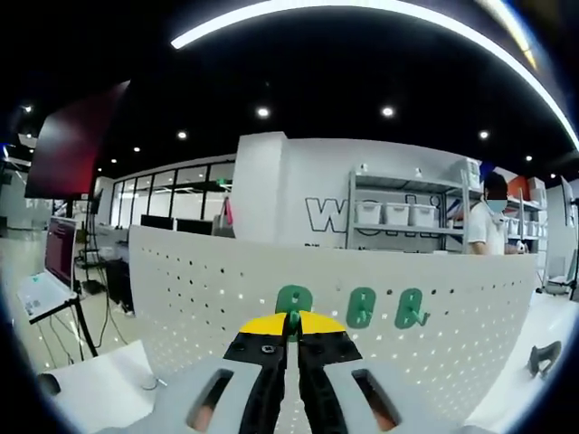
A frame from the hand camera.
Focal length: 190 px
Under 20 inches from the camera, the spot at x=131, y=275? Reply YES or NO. YES
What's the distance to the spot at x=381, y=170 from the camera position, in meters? The camera is 2.444 meters from the spot at x=381, y=170.
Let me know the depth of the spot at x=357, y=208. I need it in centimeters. Looks like 198.9 centimeters.
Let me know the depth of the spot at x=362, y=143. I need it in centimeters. 254.6 centimeters, roughly.
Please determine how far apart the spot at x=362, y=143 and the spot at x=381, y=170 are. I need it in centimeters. Straight line: 50.5 centimeters.
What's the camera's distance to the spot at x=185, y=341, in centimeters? Its depth is about 21.9 centimeters.
